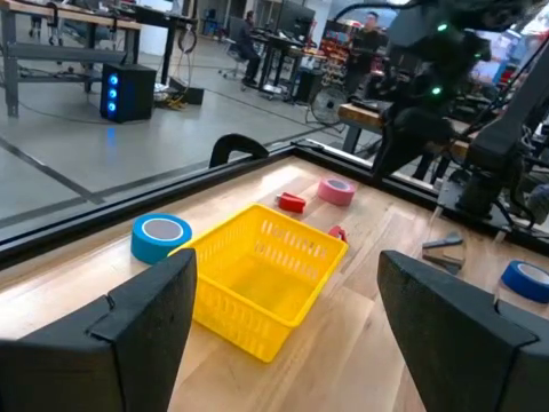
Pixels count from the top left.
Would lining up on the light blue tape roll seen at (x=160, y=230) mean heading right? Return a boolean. False
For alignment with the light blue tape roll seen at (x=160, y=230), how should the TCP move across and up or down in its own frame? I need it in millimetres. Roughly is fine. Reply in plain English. The sideways and vertical offset from the gripper's axis to the light blue tape roll seen at (x=160, y=230) is 106 mm left and 90 mm down.
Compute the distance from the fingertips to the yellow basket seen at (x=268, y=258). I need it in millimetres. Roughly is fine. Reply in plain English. The yellow basket lies roughly 299 mm from the fingertips.
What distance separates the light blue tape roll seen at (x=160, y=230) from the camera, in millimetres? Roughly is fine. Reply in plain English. From the viewpoint of this photo, the light blue tape roll seen at (x=160, y=230) is 368 mm away.
